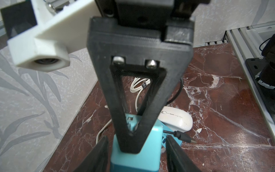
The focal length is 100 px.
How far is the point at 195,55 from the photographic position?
1.541 ft

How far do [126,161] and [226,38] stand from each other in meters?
0.690

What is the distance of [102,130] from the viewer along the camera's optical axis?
0.400 meters

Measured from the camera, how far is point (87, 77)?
2.023ft

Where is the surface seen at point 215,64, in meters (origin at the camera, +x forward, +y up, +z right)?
(0.404, 0.082, 0.331)

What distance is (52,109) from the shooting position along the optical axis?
457mm

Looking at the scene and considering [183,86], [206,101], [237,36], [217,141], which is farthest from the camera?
[237,36]

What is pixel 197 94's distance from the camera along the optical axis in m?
0.358

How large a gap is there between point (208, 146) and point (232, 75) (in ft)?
0.847

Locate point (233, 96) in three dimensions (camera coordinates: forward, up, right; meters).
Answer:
(0.313, -0.032, 0.314)

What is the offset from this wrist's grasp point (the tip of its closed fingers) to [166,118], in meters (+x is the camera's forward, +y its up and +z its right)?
(0.217, -0.049, 0.096)

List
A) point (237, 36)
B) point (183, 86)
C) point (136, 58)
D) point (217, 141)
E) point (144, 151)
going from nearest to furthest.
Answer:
1. point (136, 58)
2. point (144, 151)
3. point (217, 141)
4. point (183, 86)
5. point (237, 36)

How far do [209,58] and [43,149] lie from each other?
828 mm

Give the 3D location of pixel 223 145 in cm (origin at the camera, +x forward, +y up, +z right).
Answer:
(25.4, -14.8, 22.8)

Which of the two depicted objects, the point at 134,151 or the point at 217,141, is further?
the point at 217,141

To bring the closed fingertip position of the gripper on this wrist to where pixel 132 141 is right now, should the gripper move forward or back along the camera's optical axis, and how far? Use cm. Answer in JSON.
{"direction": "back", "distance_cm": 2.4}

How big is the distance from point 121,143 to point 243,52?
0.573 metres

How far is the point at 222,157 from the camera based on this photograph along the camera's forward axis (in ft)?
0.793

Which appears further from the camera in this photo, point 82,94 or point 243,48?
point 82,94

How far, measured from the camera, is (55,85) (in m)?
0.469

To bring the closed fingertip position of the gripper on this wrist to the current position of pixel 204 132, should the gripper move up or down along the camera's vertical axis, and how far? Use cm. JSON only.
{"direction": "down", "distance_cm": 7.8}

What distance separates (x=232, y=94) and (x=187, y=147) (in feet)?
0.730

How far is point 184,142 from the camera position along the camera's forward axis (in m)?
0.287

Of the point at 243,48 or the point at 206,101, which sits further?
the point at 243,48

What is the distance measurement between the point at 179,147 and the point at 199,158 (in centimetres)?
26.1

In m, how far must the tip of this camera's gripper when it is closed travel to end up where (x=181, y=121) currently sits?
0.246

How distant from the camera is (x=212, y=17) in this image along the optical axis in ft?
1.555
